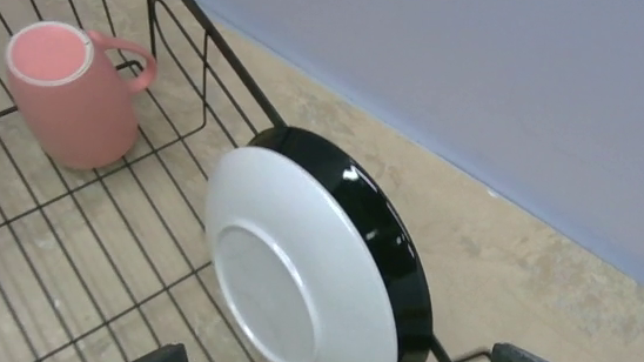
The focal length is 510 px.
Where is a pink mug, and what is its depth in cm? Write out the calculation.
Pixel: (72, 93)
Edge pixels: (9, 79), (136, 114)
Size in pixels = sqrt((136 - 9)^2 + (114 - 79)^2) = 132 px
Actual size: about 9.9 cm
Distance = focal length * actual size / size in pixels = 510 * 9.9 / 132 = 38.2 cm
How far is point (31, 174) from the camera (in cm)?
44.9
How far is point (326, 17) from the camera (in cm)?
49.6
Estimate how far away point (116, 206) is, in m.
0.444
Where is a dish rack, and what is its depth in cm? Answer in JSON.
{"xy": [27, 270], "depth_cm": 41.9}
